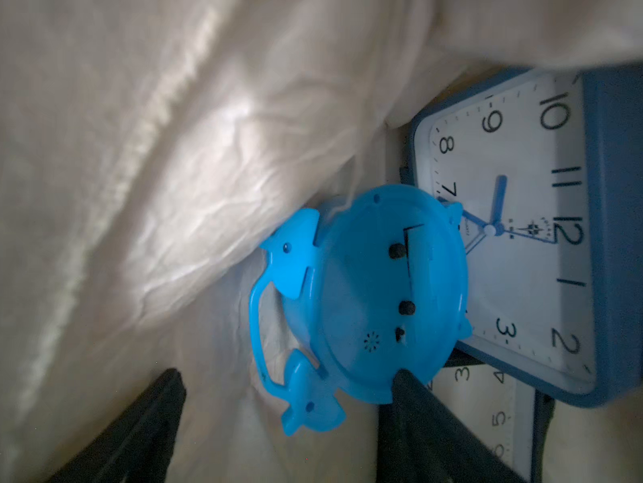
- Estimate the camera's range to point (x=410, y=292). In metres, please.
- I'd estimate 0.144 metres.
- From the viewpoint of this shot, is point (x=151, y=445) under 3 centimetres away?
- No
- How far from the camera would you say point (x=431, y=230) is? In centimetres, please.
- 14.2 centimetres, roughly.
